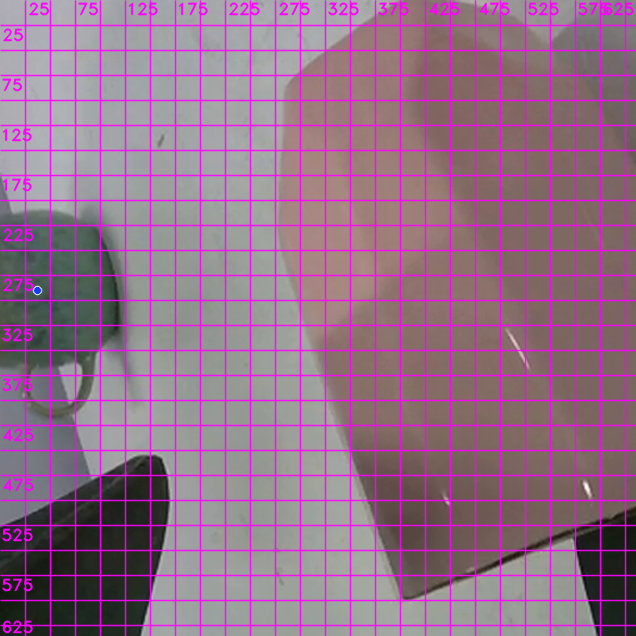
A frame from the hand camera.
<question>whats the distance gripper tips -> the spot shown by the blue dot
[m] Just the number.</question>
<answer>0.400</answer>
